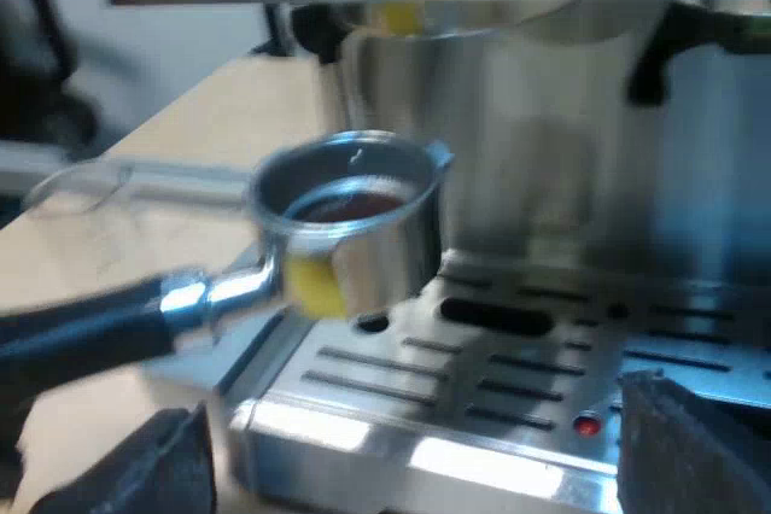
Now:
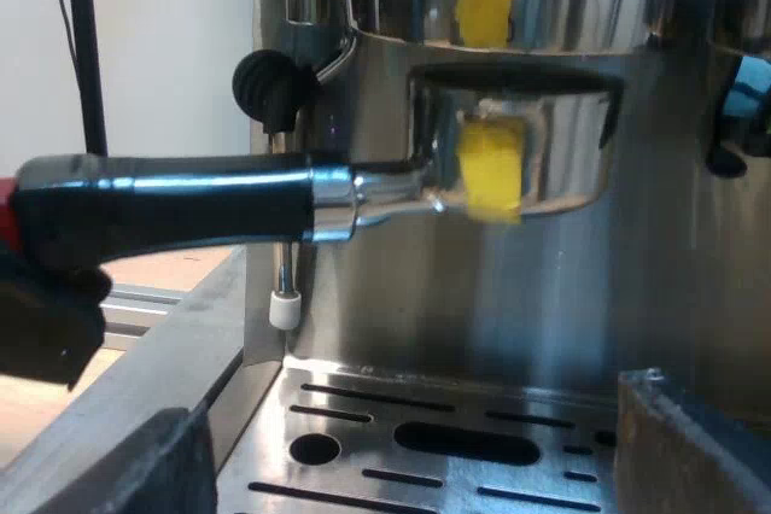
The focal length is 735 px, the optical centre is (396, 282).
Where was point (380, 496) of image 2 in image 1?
[411, 360]
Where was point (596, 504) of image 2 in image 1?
[583, 370]
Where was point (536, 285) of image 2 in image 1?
[556, 180]
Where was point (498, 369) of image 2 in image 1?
[534, 251]
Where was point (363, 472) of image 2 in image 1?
[404, 340]
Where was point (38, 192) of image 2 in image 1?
moved
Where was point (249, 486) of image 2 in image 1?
[319, 351]
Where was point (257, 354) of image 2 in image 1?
hidden
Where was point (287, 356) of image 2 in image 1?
hidden
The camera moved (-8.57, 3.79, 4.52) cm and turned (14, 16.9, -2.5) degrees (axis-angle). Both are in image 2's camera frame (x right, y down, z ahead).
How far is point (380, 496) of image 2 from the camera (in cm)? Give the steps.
Same point in image 1: (411, 360)
Lens distortion: small
Corrected for the turn = (411, 360) rotated by (-14, -16.9, 2.5) degrees = (174, 555)
Parallax in x = 174 - 380 = -206 px
Pixels from centre = 174 - 396 = -222 px
Depth = (focal length * move right - pixels from centre * move ahead) / parallax = (735 * (-8.57) - (-222) * 4.52) / (-206) = (-6298.95 - (-1003.44)) / (-206) = -5295.51 / (-206) = 25.7 cm
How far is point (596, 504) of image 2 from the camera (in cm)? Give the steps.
Same point in image 1: (583, 370)
Lens distortion: small
Corrected for the turn = (583, 370) rotated by (-14, -16.9, 2.5) degrees = (358, 561)
Parallax in x = 358 - 596 = -238 px
Pixels from centre = 358 - 396 = -38 px
Depth = (focal length * move right - pixels from centre * move ahead) / parallax = (735 * (-8.57) - (-38) * 4.52) / (-238) = (-6298.95 - (-171.76)) / (-238) = -6127.19 / (-238) = 25.7 cm
